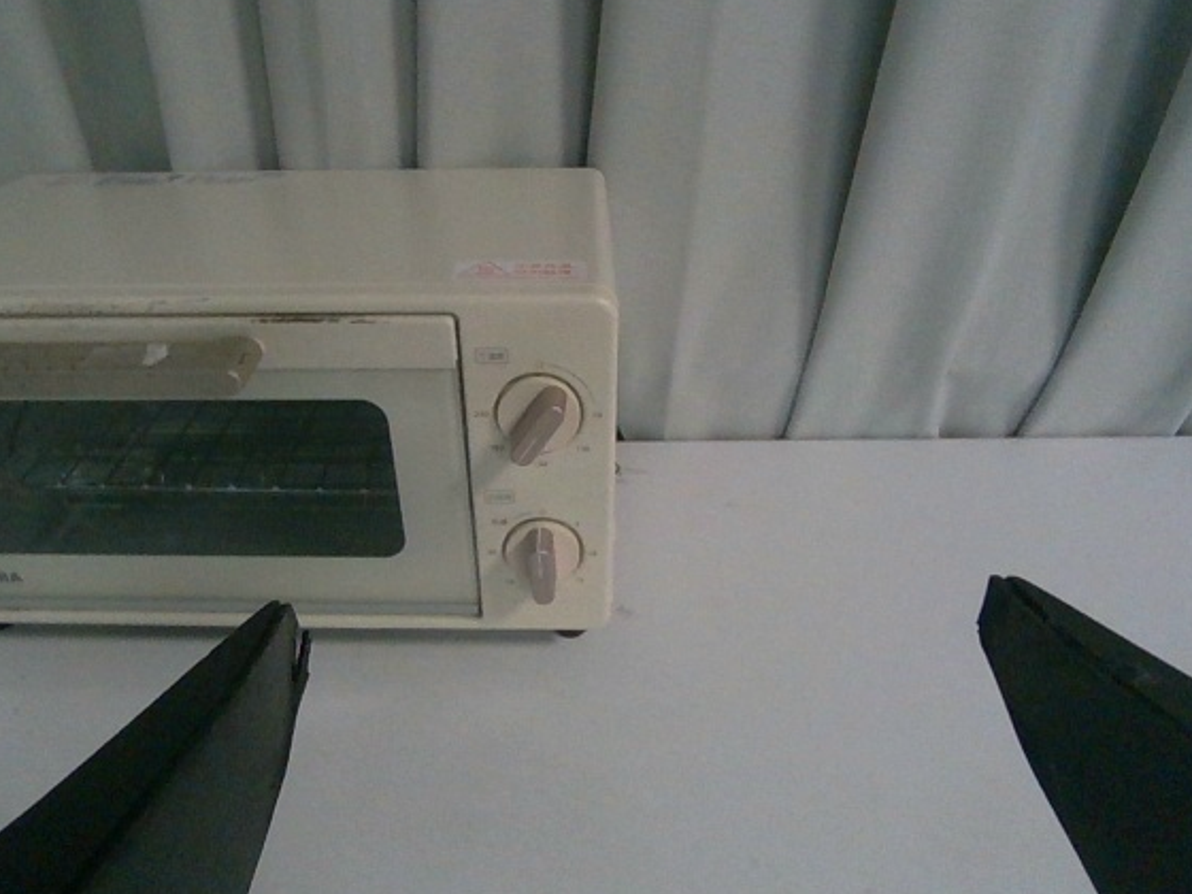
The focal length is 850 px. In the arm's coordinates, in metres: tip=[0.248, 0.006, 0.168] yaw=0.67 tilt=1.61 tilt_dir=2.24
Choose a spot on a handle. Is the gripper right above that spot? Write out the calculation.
Handle: pixel (81, 360)
Going straight down, the gripper lands: below the image
Gap right in the image ≈ -0.185 m
Gap up in the image ≈ 0.219 m
Image right, in the arm's axes = (cos(yaw), sin(yaw)) = (cos(0.67), sin(0.67)) = (0.784, 0.621)
Image up, in the arm's axes = (-sin(yaw), cos(yaw)) = (-0.621, 0.784)
Move = gap right × image right + gap up × image up = -0.185 × (0.784, 0.621) + 0.219 × (-0.621, 0.784) = (-0.281, 0.057) m
Goal = tip + move = (0.248, 0.006) + (-0.281, 0.057) = (-0.033, 0.063) m
Distance to move = √((-0.281)² + 0.057²) = 0.287 m
Lined up (within 0.02 m)? 0.287 ≥ 0.02, so no
